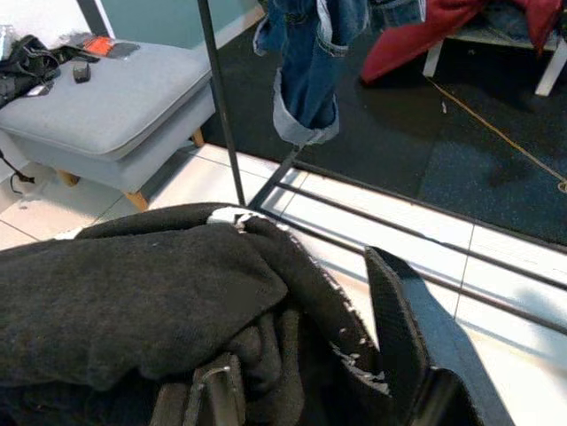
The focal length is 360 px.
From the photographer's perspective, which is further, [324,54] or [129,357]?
[324,54]

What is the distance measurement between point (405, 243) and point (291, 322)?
948 millimetres

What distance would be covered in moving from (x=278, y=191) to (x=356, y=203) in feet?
0.813

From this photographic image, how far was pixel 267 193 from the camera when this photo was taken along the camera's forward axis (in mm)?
975

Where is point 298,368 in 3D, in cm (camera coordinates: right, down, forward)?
(0.5, 4.9, 10.9)

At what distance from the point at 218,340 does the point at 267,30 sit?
0.512 meters

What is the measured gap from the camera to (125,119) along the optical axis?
896mm

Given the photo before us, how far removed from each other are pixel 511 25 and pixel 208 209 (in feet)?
4.836

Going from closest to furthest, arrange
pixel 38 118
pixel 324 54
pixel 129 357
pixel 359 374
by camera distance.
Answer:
pixel 129 357 < pixel 359 374 < pixel 324 54 < pixel 38 118

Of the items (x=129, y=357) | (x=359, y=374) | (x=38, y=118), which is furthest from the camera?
(x=38, y=118)

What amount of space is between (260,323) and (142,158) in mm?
967

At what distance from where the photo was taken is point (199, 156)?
1.275 meters

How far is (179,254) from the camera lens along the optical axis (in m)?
0.098

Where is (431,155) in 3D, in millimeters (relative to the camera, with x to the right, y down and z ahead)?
(497, -174, 1192)

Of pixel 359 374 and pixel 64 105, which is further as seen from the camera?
pixel 64 105

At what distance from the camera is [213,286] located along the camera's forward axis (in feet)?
0.305

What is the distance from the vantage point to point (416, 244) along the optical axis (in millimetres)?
977

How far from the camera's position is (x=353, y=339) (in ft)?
0.329

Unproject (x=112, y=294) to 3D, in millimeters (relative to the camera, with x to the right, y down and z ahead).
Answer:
(-45, 23, 94)

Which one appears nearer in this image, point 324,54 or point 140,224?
point 140,224

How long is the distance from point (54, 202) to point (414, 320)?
1.332 metres

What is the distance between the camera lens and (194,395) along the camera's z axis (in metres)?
0.074

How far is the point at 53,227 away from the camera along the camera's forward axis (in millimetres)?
1094
